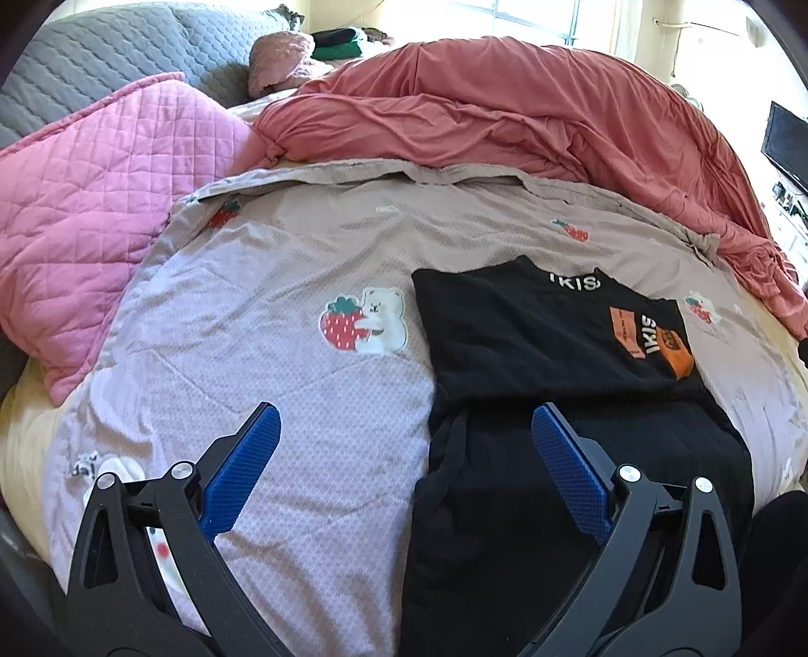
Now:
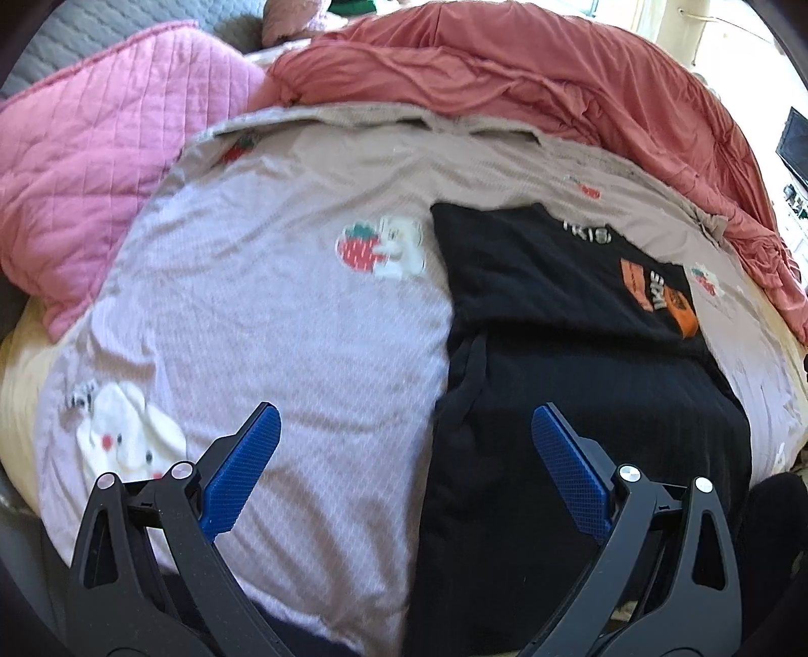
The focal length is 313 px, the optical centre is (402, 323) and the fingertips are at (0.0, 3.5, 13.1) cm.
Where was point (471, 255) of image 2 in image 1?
[452, 328]
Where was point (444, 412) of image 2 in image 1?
[422, 496]
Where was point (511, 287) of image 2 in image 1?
[492, 360]
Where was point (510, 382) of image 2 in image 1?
[490, 460]
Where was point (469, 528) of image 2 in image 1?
[450, 598]
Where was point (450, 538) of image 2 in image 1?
[431, 607]
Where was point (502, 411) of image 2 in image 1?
[480, 490]
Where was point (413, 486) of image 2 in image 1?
[395, 562]
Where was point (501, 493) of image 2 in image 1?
[480, 566]
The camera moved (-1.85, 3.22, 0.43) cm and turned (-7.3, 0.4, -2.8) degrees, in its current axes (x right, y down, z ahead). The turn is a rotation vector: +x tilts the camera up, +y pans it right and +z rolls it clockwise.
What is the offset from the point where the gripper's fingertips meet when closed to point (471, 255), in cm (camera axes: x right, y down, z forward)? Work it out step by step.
In image 1: (452, 328)
Lens distortion: too large to triangulate
Estimated depth ≈ 27.5 cm
Right of the camera ≈ 6.3 cm
Down from the camera ≈ -6.2 cm
Offset = (right, down, depth) − fingertips = (6.3, -6.2, 27.5) − (0.0, 3.5, 13.1) = (6.3, -9.7, 14.4) cm
If I closed now, would that point be between the fingertips? no
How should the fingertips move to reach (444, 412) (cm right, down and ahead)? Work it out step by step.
In image 1: (422, 496)
Lens distortion: too large to triangulate
Estimated depth ≈ 17.9 cm
Right of the camera ≈ 2.4 cm
Down from the camera ≈ 5.3 cm
Offset = (right, down, depth) − fingertips = (2.4, 5.3, 17.9) − (0.0, 3.5, 13.1) = (2.4, 1.8, 4.8) cm
If I closed now, would that point be between the fingertips? no
